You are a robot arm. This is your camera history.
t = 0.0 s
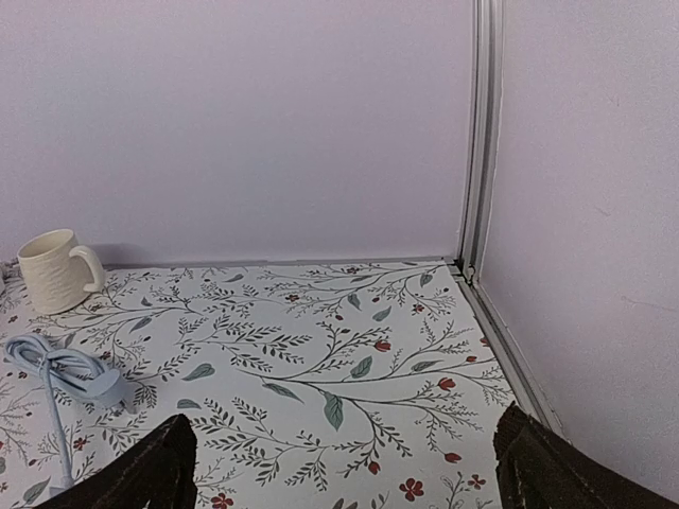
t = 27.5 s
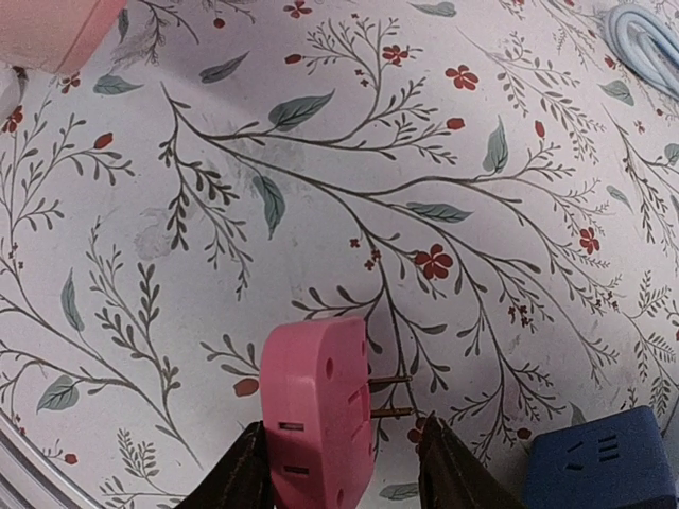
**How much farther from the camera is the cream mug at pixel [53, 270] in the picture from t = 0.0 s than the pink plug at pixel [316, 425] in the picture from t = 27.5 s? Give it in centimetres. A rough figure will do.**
27 cm

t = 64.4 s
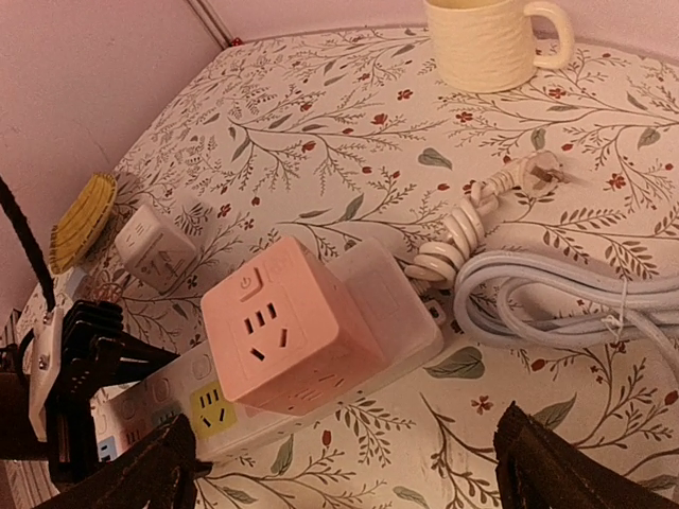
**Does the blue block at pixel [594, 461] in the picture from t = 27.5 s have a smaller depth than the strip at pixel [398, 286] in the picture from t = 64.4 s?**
yes

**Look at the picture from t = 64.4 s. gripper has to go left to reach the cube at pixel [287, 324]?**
yes

